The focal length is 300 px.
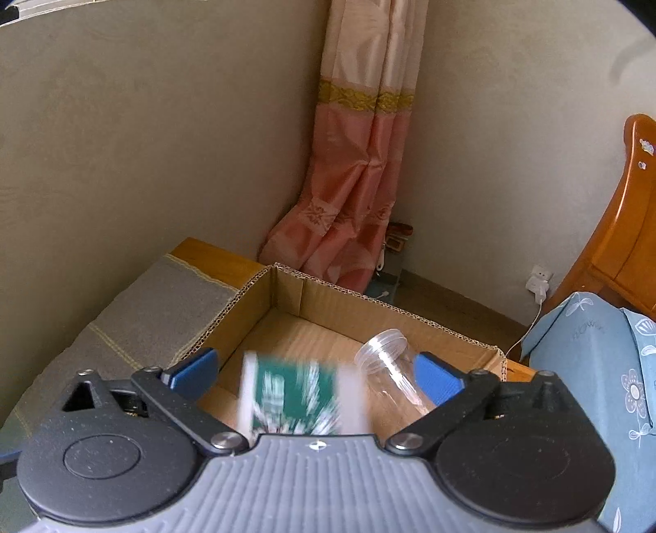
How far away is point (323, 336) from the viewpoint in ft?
1.05

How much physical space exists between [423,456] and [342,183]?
742 mm

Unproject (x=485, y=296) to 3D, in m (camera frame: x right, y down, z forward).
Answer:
(0.674, 0.057, 1.089)

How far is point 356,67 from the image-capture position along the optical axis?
53.1 centimetres

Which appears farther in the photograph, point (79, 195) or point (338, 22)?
point (338, 22)

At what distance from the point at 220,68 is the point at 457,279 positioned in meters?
1.06

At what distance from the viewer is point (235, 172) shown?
1.844 feet

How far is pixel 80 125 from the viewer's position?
0.24 m

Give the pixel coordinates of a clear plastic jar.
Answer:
(394, 369)

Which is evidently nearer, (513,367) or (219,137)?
(513,367)

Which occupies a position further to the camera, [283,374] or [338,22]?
[338,22]

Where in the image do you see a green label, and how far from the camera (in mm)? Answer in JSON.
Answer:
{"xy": [295, 394], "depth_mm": 111}

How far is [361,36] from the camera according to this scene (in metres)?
0.48

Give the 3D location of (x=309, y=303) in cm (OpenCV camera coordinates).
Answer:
(-0.7, 2.2, 31.4)

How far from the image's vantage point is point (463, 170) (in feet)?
2.86

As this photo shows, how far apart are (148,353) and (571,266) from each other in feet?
4.08

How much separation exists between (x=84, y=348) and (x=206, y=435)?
1.052 feet

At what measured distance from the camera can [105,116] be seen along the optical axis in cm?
26.1

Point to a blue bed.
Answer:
[595,349]

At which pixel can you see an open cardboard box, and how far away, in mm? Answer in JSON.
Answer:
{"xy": [328, 295], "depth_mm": 299}

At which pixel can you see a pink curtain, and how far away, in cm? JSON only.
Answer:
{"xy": [361, 172], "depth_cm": 71.8}

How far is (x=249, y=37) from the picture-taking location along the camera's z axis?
395mm
